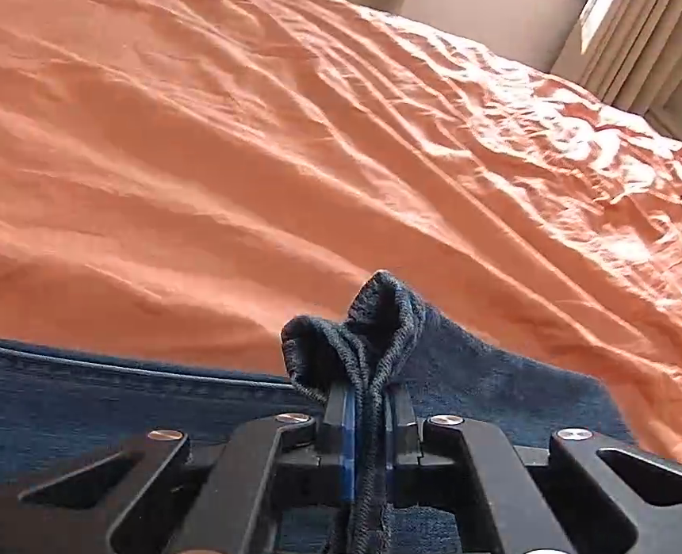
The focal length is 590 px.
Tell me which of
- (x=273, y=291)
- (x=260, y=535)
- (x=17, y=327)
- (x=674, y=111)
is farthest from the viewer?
(x=674, y=111)

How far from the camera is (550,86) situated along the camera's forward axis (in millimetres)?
980

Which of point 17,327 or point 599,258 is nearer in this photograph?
point 17,327

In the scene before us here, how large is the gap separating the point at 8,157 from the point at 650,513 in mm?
398

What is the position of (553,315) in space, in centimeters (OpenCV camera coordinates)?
(16.0, 3.0, 42.6)

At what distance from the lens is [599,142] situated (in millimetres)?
847

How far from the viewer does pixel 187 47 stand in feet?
1.866

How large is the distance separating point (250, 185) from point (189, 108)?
0.115m

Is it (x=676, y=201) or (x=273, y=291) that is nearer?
(x=273, y=291)

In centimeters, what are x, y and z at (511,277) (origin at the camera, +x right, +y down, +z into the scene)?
(13.4, 0.0, 45.2)

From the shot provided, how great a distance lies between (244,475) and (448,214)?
1.413 ft

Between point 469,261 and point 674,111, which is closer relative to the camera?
point 469,261

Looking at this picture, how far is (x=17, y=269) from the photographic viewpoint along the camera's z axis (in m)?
0.286

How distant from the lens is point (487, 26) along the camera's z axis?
1679 mm

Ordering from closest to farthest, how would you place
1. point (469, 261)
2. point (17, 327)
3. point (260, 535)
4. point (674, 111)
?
point (260, 535) → point (17, 327) → point (469, 261) → point (674, 111)

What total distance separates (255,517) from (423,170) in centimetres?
47.0

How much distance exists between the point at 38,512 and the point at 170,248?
0.287 metres

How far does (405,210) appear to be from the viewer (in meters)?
0.476

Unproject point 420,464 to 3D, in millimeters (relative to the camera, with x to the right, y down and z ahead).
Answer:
(14, 34, 103)

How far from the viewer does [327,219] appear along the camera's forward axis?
425mm

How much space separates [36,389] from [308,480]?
197 millimetres

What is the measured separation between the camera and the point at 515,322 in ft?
1.386

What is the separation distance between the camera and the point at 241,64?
0.564 m
